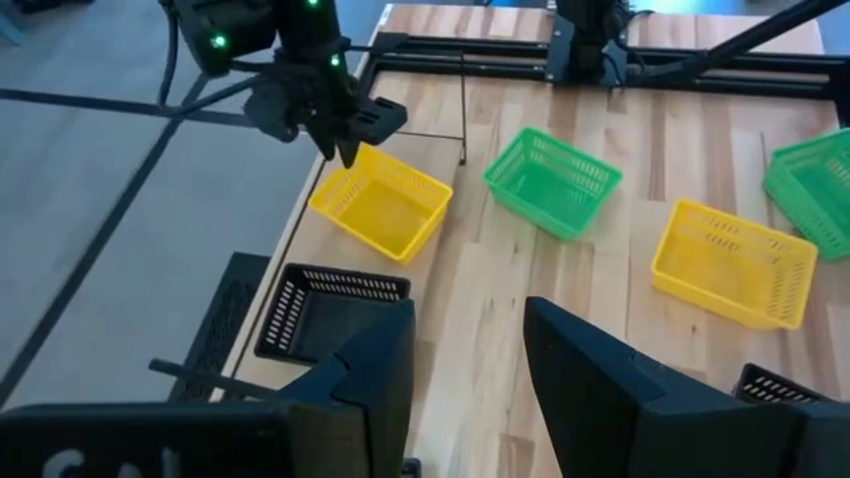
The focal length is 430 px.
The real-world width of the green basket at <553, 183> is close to 6.1 inches.
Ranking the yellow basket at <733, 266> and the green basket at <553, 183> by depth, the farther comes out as the green basket.
